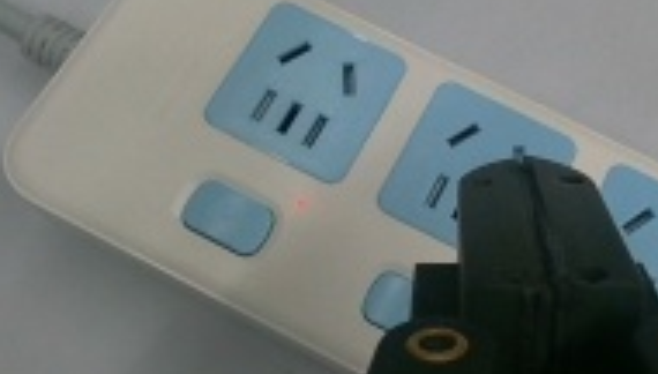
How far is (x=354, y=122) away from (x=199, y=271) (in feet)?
0.15

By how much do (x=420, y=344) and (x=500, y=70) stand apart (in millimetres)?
142

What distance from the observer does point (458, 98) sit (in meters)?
0.17

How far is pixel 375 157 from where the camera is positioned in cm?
16.3

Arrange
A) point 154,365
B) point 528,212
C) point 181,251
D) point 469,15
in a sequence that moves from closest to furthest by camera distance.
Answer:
point 528,212
point 181,251
point 154,365
point 469,15

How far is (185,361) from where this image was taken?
0.18 m

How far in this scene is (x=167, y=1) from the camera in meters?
0.18

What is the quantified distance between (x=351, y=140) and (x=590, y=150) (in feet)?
0.17

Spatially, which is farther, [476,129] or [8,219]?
[8,219]

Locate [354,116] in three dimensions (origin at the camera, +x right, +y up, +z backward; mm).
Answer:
(6, 16, -166)

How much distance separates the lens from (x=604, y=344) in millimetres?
73

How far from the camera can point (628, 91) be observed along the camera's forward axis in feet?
0.64

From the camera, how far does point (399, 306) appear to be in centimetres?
15.3

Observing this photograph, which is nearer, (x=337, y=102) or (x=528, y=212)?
(x=528, y=212)

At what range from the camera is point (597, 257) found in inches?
3.08

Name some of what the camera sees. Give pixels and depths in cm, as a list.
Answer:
- red light (303, 206): 16.1 cm

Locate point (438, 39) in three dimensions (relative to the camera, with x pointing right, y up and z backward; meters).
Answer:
(0.030, 0.040, -0.203)

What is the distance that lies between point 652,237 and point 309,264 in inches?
2.88
